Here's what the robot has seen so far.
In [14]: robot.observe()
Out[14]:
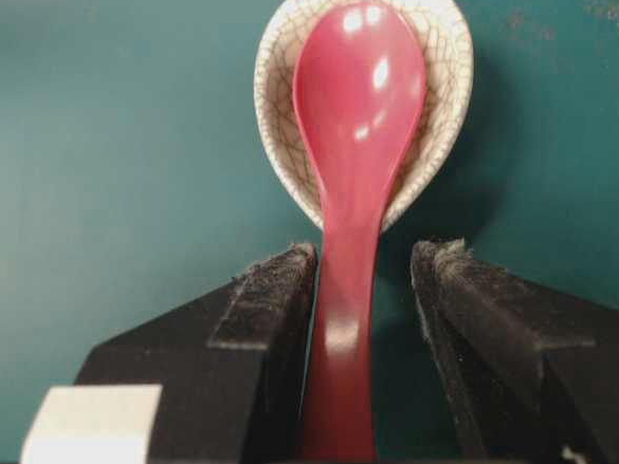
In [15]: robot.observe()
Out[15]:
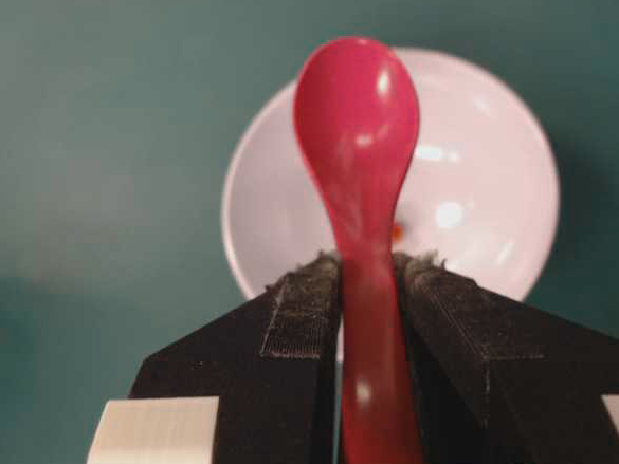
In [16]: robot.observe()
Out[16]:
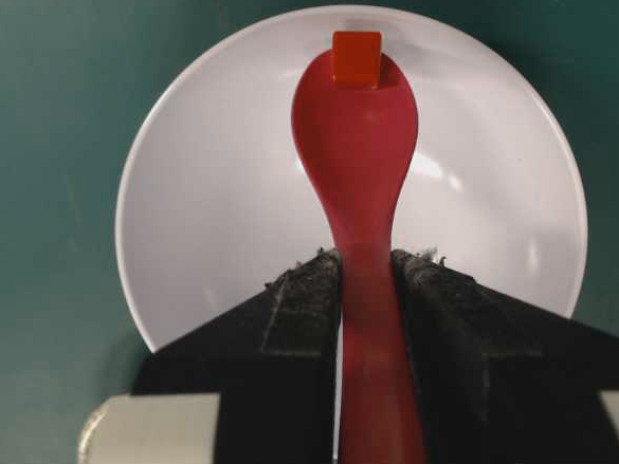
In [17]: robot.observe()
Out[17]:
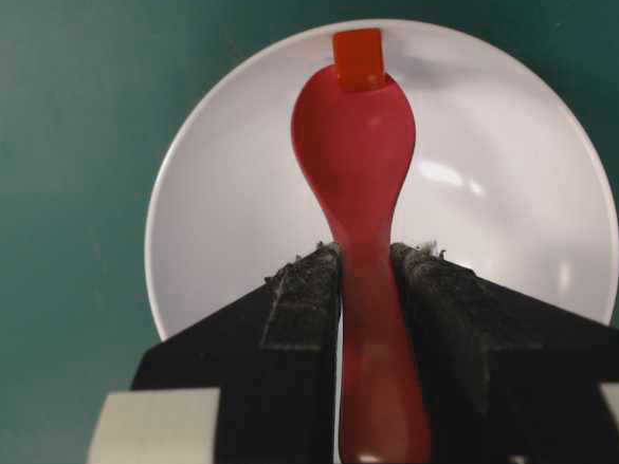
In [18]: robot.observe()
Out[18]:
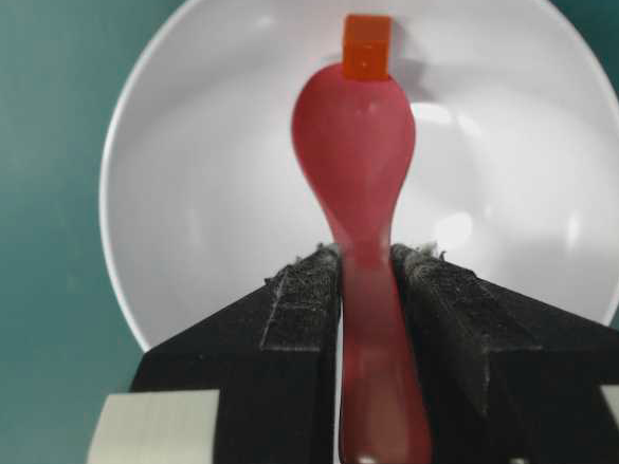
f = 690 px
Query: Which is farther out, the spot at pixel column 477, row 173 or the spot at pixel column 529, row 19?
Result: spot at pixel column 477, row 173
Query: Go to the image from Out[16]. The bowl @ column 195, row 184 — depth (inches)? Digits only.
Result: 10.3
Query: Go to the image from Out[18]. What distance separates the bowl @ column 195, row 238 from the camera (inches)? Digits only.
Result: 9.5
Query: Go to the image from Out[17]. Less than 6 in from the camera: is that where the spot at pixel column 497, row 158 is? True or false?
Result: false
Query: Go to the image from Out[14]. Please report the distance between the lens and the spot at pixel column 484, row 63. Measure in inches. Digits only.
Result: 8.9
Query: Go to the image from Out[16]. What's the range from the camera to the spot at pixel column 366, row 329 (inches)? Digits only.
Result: 5.5
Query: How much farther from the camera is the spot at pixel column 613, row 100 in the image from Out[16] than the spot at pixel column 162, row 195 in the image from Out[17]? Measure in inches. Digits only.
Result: 1.6
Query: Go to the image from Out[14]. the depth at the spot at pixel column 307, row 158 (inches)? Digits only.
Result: 7.9
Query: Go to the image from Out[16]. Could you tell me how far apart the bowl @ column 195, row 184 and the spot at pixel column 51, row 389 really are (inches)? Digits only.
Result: 5.6
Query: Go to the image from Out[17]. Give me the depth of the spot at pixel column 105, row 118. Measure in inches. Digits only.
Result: 12.0
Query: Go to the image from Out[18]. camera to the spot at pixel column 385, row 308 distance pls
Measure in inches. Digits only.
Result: 5.6
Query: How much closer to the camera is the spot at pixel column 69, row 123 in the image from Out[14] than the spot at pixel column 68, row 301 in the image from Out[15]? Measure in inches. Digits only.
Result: 7.1
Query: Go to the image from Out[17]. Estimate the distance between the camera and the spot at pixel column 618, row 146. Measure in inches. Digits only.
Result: 11.1
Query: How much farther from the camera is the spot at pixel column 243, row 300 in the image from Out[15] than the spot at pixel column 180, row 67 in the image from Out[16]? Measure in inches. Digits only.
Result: 3.9
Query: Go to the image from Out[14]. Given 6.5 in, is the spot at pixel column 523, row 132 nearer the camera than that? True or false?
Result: false
